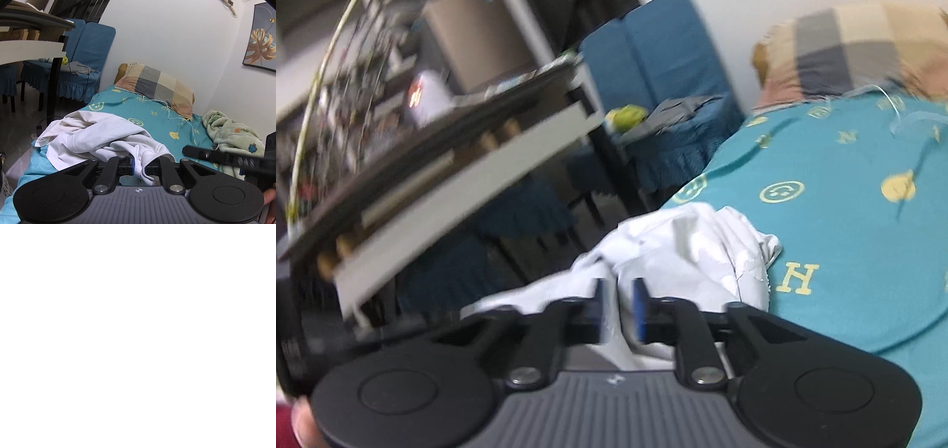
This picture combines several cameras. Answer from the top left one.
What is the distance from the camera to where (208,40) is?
110.7 cm

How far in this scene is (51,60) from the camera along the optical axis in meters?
0.871

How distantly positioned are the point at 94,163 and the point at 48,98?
829 mm

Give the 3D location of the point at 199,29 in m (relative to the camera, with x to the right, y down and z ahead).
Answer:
(0.677, -1.030, 1.057)

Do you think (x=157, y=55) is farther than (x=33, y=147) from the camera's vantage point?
Yes

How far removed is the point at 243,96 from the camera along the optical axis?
891 millimetres

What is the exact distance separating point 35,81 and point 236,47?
2169 millimetres

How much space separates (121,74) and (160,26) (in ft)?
2.268

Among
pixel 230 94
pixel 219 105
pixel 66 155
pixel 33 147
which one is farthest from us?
pixel 219 105

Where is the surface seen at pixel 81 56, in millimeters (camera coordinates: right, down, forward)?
(-603, -667, 1130)

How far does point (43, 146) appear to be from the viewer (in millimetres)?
280

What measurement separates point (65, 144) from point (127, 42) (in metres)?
1.269

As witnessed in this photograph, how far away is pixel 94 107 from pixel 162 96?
65.4cm

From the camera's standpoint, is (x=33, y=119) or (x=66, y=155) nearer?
(x=66, y=155)

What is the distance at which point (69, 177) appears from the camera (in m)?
0.063

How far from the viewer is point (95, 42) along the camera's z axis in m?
1.102

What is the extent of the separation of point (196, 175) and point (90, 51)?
4.630ft

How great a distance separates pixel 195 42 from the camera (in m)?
1.133

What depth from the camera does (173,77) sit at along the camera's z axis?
1179mm

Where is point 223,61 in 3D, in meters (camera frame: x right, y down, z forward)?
(1.017, -0.716, 1.193)

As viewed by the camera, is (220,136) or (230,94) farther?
(230,94)

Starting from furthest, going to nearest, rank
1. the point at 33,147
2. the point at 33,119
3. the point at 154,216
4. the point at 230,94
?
1. the point at 230,94
2. the point at 33,119
3. the point at 33,147
4. the point at 154,216

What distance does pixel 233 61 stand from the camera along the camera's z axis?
1.096 meters
